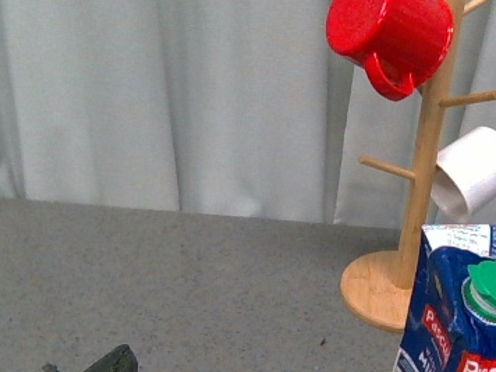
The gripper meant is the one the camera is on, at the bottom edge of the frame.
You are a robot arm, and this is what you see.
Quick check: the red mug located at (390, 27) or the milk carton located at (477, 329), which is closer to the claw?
the milk carton
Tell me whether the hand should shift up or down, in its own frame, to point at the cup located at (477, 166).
down
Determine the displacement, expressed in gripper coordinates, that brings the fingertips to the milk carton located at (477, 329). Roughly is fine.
right: 7 centimeters, down: 10 centimeters, forward: 14 centimeters
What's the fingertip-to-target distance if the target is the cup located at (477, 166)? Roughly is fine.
roughly 44 centimeters
